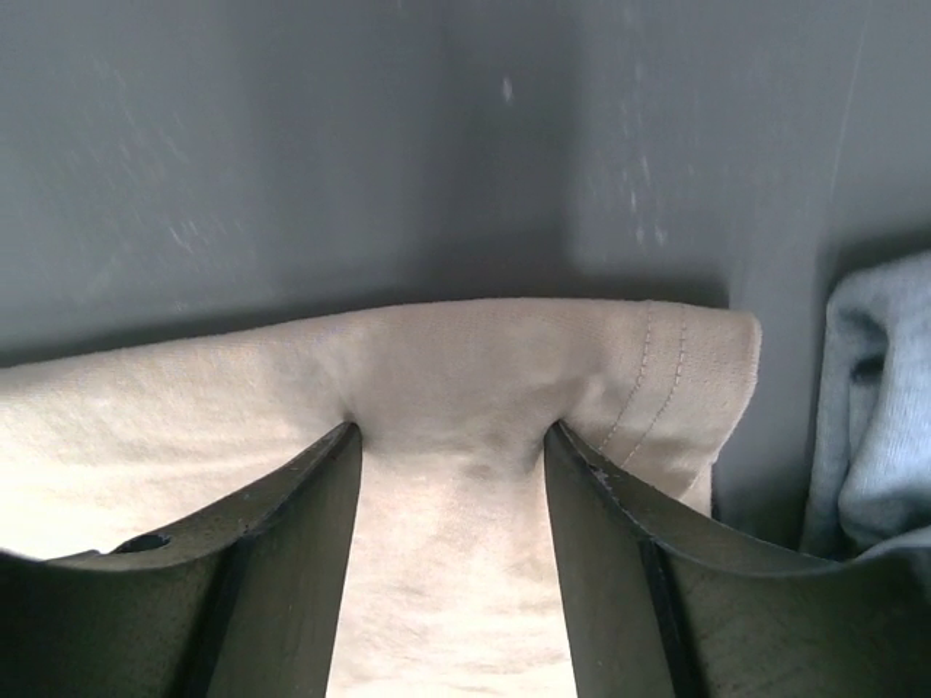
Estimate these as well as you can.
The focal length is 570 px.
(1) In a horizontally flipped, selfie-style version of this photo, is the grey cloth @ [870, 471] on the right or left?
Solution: left
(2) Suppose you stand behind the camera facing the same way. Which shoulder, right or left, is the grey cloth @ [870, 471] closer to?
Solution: right
